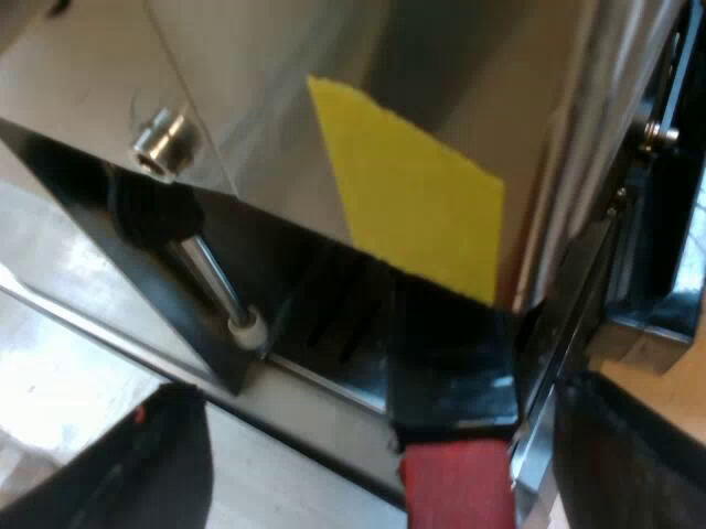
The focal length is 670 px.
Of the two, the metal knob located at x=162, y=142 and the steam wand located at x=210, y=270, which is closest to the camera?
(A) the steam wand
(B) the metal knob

(B)

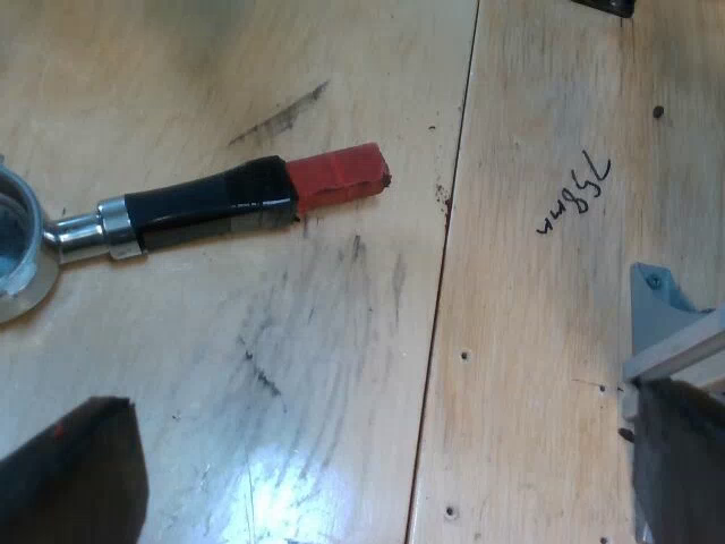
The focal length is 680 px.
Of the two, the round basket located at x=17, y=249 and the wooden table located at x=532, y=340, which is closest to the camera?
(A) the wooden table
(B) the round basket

(B)

